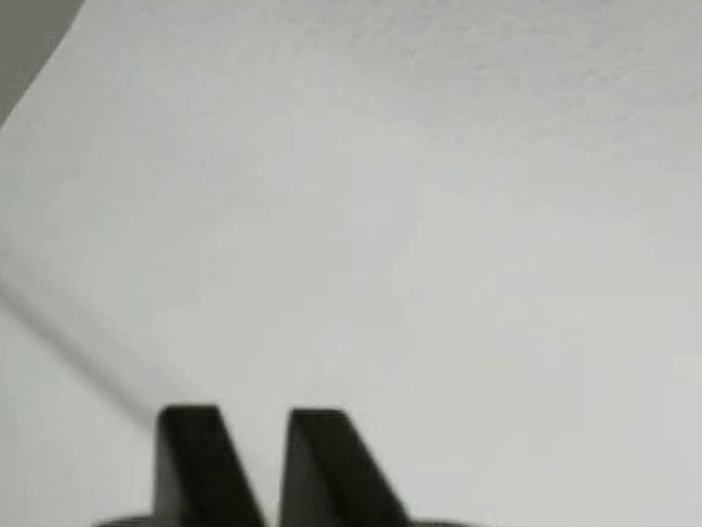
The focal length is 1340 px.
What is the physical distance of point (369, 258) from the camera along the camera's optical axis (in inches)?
24.64

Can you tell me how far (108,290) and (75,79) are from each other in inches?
4.72

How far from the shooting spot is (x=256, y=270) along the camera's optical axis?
0.66 meters

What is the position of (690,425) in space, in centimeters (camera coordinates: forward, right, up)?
(58.1, 13.2, -6.6)

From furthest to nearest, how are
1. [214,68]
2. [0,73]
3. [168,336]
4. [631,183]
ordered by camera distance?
[168,336] > [214,68] > [631,183] > [0,73]

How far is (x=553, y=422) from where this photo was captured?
612mm

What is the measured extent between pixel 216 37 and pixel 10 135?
0.16 metres

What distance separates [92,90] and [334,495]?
1.792 ft

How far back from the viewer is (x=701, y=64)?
1.701 ft

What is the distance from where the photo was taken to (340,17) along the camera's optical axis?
584 mm

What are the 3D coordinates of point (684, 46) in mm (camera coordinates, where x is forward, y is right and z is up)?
(519, 113, 76)

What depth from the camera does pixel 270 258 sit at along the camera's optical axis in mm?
656

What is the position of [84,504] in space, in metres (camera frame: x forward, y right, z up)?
(0.814, -0.163, -0.150)

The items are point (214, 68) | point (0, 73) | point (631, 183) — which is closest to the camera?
point (0, 73)

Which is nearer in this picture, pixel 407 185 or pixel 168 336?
pixel 407 185

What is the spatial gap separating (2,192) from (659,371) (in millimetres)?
362

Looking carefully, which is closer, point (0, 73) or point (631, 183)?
point (0, 73)

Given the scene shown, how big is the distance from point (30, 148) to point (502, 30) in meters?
0.28

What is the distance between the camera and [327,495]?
154mm

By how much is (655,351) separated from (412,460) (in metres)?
0.14

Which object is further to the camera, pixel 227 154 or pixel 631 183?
pixel 227 154

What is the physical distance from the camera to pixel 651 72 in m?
0.53

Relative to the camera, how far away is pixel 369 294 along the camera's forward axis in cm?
63.5
